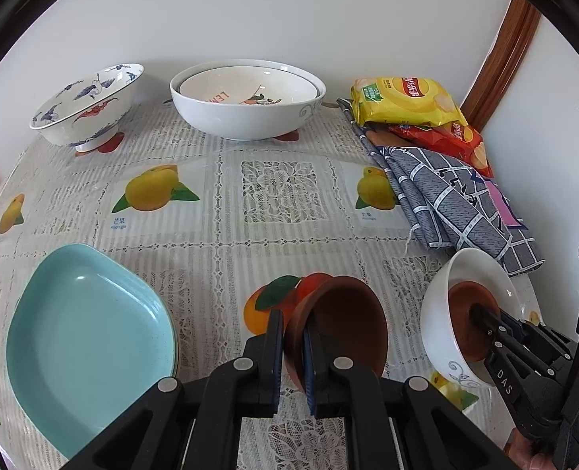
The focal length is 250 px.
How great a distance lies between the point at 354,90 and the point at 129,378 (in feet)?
1.50

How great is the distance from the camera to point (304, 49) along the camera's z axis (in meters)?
0.33

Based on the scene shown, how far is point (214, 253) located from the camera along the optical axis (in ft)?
0.63

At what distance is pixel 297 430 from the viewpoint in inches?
4.98

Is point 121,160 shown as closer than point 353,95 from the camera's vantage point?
Yes

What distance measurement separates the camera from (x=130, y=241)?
0.18 meters

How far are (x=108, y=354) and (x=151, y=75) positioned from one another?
1.336 ft

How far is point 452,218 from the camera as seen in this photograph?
20.3cm

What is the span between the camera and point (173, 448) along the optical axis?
0.133 feet

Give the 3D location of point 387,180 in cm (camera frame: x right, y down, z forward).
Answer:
(12.0, -6.9, 28.1)

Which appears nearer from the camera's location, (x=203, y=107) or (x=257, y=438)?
(x=257, y=438)

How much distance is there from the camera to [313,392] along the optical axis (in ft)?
0.21

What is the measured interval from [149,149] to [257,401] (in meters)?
0.30

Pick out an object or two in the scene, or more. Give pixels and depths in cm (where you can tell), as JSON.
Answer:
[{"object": "blue-patterned bowl", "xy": [83, 106]}, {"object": "brown clay bowl", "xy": [346, 328], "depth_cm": 13.0}]

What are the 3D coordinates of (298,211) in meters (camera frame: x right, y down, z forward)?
(0.009, -0.022, 0.232)

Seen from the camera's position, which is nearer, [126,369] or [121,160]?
[126,369]

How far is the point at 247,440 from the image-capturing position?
0.383 feet

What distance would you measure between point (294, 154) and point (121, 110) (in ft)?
0.76
